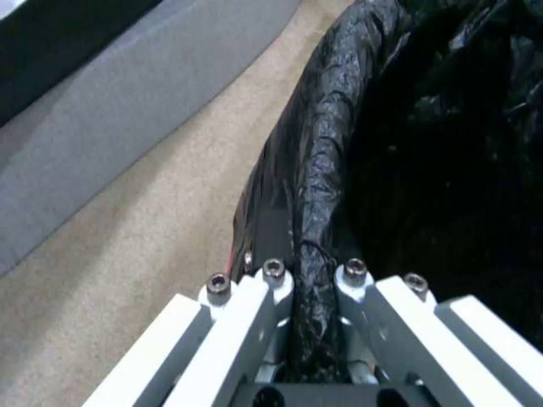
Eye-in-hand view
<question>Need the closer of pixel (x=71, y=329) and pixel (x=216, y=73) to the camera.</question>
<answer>pixel (x=71, y=329)</answer>
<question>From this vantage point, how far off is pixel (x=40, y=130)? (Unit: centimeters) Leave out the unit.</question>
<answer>38.6</answer>
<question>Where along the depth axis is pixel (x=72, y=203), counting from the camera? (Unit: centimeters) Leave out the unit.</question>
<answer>47.8</answer>
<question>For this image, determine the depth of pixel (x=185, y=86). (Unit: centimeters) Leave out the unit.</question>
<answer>57.0</answer>
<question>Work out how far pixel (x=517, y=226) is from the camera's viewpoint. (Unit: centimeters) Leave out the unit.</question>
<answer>19.1</answer>
